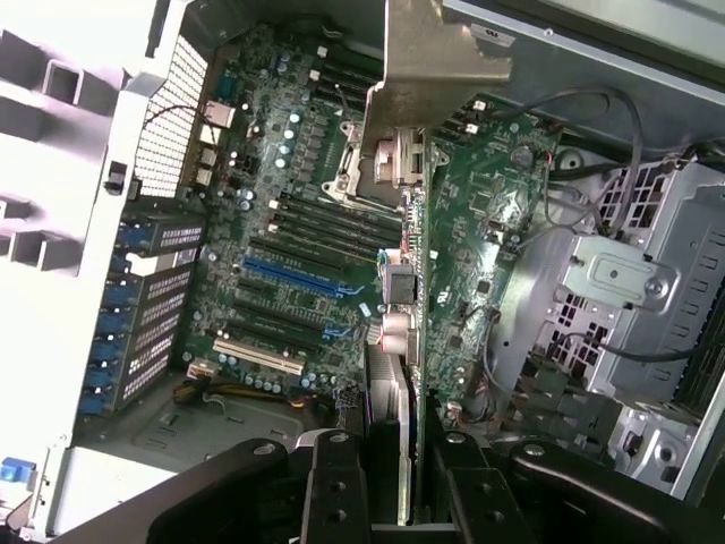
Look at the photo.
Prompt: Depth to the motherboard at pixel column 284, row 183, please.
Options: 182.1 centimeters | 40.5 centimeters | 19.1 centimeters | 85.9 centimeters
Response: 40.5 centimeters

Prompt: What distance separates pixel column 66, row 519 from the camera?
Options: 81.0 centimeters | 57.7 centimeters | 29.3 centimeters | 41.2 centimeters
Response: 29.3 centimeters

Prompt: I want to know how far pixel column 520, row 241 is from the camera.
Options: 81.7 centimeters | 41.7 centimeters
Response: 41.7 centimeters

Prompt: Depth estimate for pixel column 442, row 274, please.
Options: 81.4 centimeters | 42.0 centimeters
Response: 42.0 centimeters

Prompt: Tell me the distance from the viewpoint to pixel column 436, row 382.
Options: 111.0 centimeters | 27.3 centimeters | 43.5 centimeters | 69.5 centimeters
Response: 43.5 centimeters

Prompt: Camera-wise, pixel column 495, row 508 or pixel column 297, row 359, which is closer?
Options: pixel column 297, row 359 | pixel column 495, row 508
Response: pixel column 495, row 508

Prompt: I'm checking: pixel column 477, row 524 further than 3.7 centimeters from the camera?
Options: Yes | No
Response: Yes

